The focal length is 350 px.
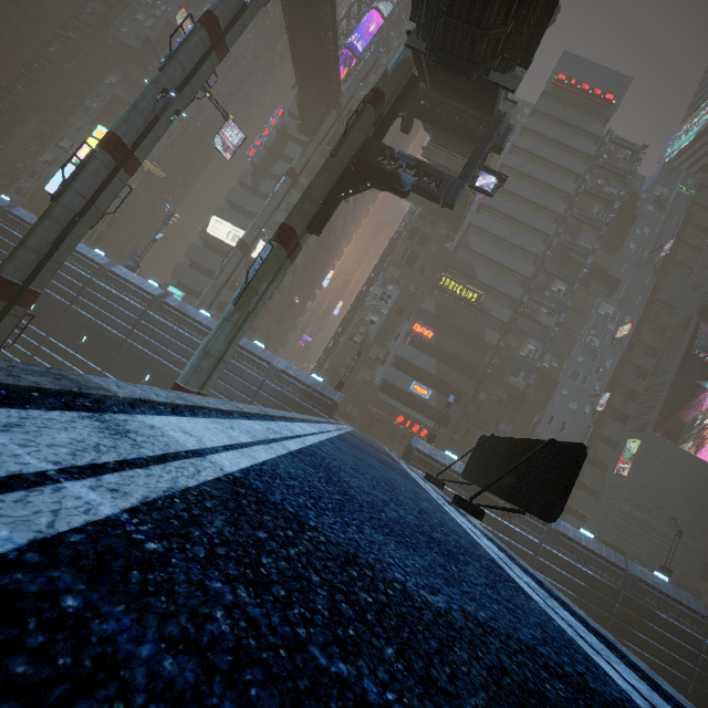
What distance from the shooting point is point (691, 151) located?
52438 millimetres

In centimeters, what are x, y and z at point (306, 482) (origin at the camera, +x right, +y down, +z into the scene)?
(-37, 101, 278)

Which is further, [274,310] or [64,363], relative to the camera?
[274,310]

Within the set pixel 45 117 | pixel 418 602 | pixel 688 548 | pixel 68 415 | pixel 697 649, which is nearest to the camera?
pixel 68 415

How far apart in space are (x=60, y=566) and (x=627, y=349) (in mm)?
55304

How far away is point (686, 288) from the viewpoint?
144 feet

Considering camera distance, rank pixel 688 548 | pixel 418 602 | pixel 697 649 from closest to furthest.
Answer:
1. pixel 418 602
2. pixel 697 649
3. pixel 688 548

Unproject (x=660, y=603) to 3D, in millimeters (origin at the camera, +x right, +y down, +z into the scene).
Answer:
(21734, 17661, 25062)

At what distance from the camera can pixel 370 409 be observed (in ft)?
133

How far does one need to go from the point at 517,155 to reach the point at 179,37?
49385 mm

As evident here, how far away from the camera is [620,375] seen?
41.9 m

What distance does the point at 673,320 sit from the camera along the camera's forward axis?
141 ft

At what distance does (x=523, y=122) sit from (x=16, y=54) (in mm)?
85185

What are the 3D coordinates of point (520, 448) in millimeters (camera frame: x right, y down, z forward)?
(5353, 3041, 11383)

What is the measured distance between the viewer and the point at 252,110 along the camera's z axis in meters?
65.9

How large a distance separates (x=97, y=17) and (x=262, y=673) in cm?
7956

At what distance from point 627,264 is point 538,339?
16034mm

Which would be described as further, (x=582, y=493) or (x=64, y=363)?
(x=582, y=493)

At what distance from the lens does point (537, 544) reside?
25.6 meters

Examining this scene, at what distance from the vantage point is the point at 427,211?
42062 millimetres

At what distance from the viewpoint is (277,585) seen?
1187mm

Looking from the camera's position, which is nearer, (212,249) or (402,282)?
(402,282)

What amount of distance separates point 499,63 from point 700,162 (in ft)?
178
